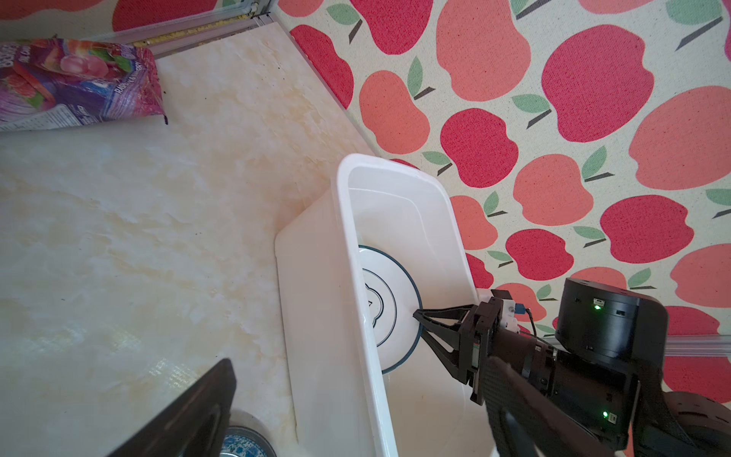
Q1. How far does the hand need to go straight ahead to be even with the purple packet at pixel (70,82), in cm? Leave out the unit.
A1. 17.9

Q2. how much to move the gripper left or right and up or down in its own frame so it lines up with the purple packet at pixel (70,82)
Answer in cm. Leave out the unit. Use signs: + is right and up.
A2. (-24.3, 9.0)

